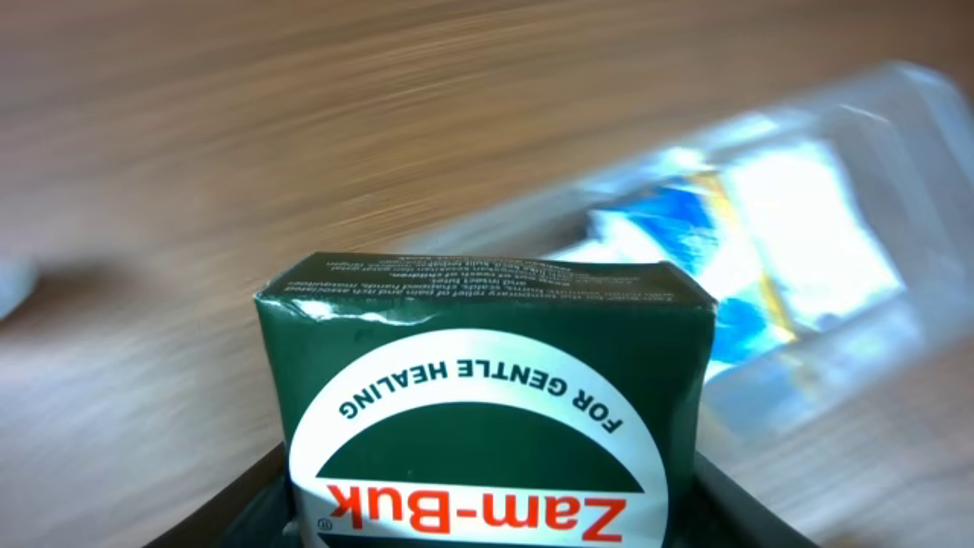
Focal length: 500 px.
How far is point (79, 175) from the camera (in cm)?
27.1
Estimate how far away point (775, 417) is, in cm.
32.0
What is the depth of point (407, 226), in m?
0.298
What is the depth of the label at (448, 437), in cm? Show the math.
Physical size ≈ 5.0 cm
Opposite edges: (294, 437), (652, 438)
Size in pixels = √((652 − 294)² + (438 − 437)²) = 358 px
Depth = focal length × physical size ÷ size in pixels = 500 × 5.0 ÷ 358 = 7.0 cm
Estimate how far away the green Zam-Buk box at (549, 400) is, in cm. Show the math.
Physical size ≈ 5.7 cm
Opposite edges: (279, 400), (697, 400)
Size in pixels = 697 − 279 = 418 px
Depth = focal length × physical size ÷ size in pixels = 500 × 5.7 ÷ 418 = 6.8 cm
